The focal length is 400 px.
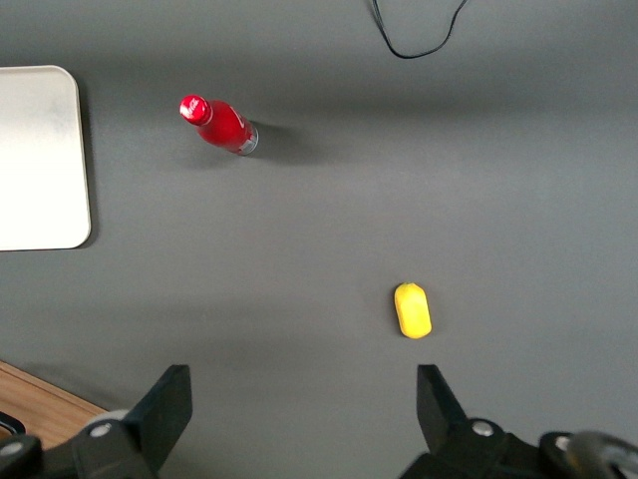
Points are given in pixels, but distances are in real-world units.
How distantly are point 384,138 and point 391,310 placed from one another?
0.26 m

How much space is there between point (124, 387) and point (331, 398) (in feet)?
1.07

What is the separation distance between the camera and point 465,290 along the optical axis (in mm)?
597

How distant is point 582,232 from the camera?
0.59 m

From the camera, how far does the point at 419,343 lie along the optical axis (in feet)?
2.00

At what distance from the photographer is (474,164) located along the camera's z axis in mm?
574

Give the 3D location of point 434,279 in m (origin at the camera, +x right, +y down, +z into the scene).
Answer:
(0.164, 0.065, 0.595)

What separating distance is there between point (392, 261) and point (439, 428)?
481mm

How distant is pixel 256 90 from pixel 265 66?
0.114ft

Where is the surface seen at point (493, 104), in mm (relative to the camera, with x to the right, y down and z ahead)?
(239, -188, 564)

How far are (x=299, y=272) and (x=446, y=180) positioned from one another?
0.837ft

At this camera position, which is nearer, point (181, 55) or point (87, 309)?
point (181, 55)

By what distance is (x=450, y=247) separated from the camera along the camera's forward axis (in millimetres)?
589

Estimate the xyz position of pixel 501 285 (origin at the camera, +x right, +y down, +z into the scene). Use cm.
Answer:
(26.5, 7.4, 59.6)

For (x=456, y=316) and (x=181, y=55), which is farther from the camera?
(x=456, y=316)

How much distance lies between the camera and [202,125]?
399mm

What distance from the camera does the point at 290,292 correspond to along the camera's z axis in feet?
1.96

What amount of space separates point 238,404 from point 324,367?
0.488ft

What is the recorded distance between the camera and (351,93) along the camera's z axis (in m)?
0.56

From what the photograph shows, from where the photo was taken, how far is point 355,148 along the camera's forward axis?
22.52 inches
